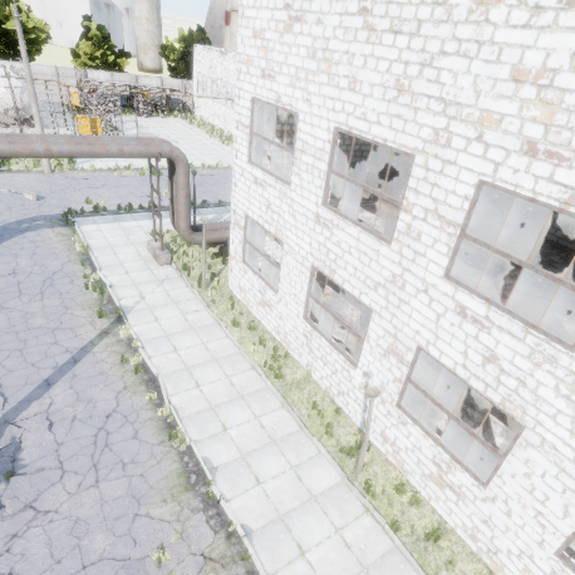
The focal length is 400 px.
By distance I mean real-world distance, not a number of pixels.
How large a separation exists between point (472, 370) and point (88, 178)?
2830cm

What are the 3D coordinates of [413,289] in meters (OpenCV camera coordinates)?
(3.00, 0.07, 9.32)

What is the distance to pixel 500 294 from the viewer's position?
10.6 m

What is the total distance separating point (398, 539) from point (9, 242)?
67.0 feet

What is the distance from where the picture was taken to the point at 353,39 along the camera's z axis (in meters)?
9.66

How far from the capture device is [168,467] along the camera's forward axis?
10.3 m

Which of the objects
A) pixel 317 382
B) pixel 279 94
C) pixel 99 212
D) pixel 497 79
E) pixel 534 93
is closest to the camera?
pixel 534 93

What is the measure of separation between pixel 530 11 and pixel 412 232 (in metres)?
4.19

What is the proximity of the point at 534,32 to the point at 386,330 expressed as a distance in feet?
21.7

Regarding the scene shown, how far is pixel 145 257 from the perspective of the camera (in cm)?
1998

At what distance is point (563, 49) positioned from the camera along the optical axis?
241 inches

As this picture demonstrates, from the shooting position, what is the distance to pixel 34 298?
16.1 m

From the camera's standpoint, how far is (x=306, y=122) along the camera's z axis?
38.2 ft

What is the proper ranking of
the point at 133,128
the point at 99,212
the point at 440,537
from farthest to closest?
the point at 133,128 > the point at 99,212 > the point at 440,537

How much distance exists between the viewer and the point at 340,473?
10444 millimetres

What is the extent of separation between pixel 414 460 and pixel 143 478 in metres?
6.99

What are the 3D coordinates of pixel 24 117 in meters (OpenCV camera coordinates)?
(-22.31, -14.33, 37.03)

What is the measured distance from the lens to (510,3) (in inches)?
262

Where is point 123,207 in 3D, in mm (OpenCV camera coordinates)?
(-9702, -4646, 25139)

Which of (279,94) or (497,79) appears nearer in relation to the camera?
(497,79)

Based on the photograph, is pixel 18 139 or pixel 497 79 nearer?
pixel 497 79

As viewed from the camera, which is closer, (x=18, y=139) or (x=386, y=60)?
(x=386, y=60)

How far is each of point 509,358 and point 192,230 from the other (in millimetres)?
16478
